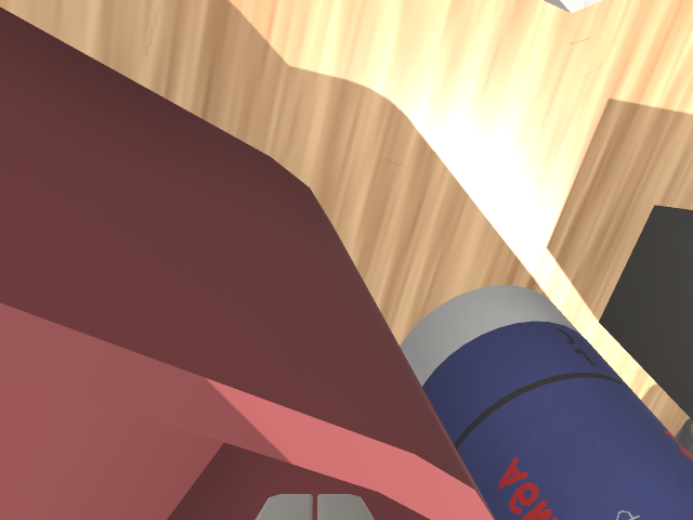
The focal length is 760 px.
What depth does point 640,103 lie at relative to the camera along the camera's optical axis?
16.3 centimetres

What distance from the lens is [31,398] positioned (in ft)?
0.509

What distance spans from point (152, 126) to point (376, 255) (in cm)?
6.3

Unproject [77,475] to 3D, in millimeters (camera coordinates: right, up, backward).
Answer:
(-60, -48, -169)

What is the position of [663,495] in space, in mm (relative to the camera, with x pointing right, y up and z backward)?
(51, -38, -125)

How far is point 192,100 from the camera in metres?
0.136

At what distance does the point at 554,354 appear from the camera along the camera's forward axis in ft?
0.512

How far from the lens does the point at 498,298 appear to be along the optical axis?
6.82 inches

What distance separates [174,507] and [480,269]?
0.092 meters

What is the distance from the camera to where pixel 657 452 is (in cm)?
13.4

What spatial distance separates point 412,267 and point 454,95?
39 mm

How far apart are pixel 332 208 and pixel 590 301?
2.92 inches

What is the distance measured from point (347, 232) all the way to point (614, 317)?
7.4cm

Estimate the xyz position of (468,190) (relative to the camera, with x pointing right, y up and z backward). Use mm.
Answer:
(26, 15, -162)

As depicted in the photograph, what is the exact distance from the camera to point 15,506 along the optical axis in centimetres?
16.8

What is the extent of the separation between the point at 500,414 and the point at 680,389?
0.047m

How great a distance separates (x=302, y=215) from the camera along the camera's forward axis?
12.8 centimetres

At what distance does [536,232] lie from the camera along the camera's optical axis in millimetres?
173
